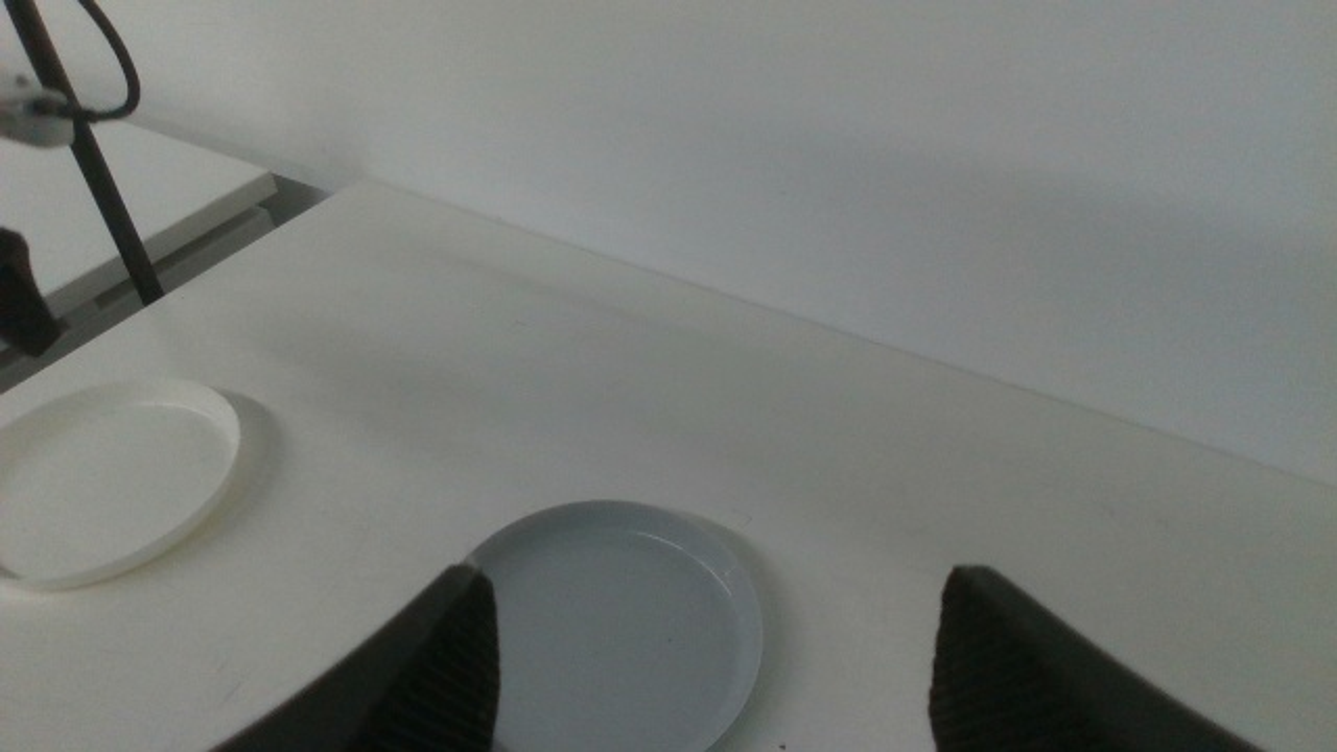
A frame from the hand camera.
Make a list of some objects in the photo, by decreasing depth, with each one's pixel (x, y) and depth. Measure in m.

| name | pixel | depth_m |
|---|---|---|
| white plate | [97, 483] | 0.632 |
| white plate | [623, 625] | 0.531 |

